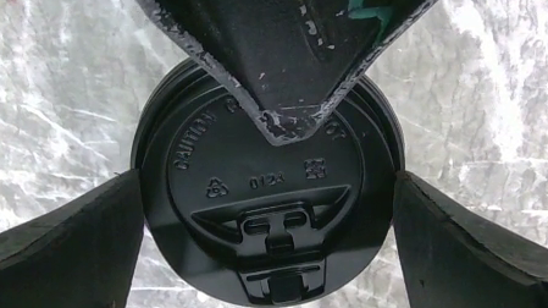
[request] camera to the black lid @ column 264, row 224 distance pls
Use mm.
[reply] roughly 150 mm
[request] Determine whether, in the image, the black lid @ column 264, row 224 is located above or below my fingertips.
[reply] below
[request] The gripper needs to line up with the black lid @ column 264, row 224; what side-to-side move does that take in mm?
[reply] left 1 mm
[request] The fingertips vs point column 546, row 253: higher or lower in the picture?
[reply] higher
